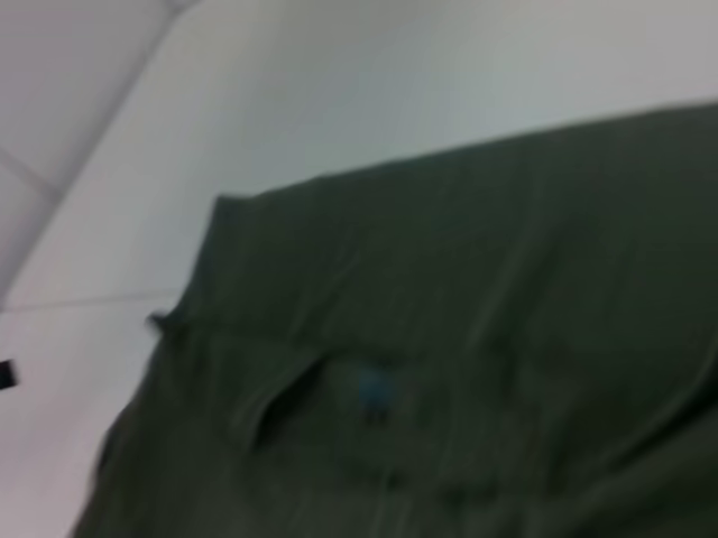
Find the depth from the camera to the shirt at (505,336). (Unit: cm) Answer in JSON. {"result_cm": 38.8}
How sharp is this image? Quite blurry and out of focus.
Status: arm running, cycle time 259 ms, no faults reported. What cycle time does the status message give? The cycle time is 259 ms.
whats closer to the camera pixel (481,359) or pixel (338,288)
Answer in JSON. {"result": "pixel (481,359)"}
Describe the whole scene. A dark green piece of cloth, which looks like a garment, lies creased and folded across a pale, whitish surface. There is a small bluish spot near the middle of the cloth, and a small dark object shows at the left edge. Faint lines run across the pale area on the left.
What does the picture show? It shows a wrinkled dark green cloth, probably a shirt, spread on a pale surface.
